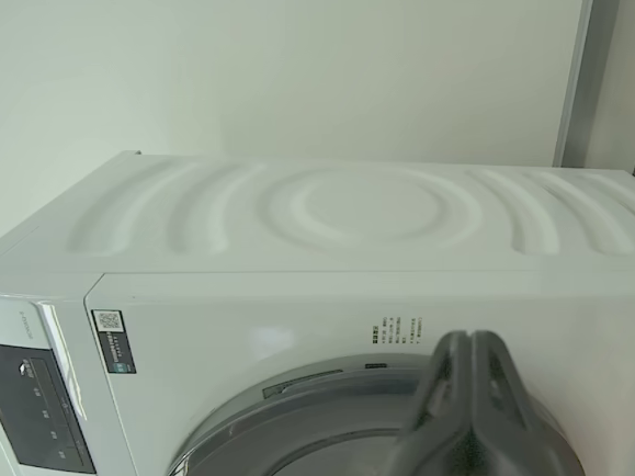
Would you say the point at [399, 112] sits under 2 m away from the camera? Return a boolean. true
Can you estimate how far the point at [181, 116] is from the point at [399, 112], in m? 0.370 m
Is the point at [13, 422] less than 0.2 m away from where the picture was taken? Return a boolean. false
Can you tell me which is farther away, the point at [592, 448] or the point at [214, 177]? the point at [214, 177]
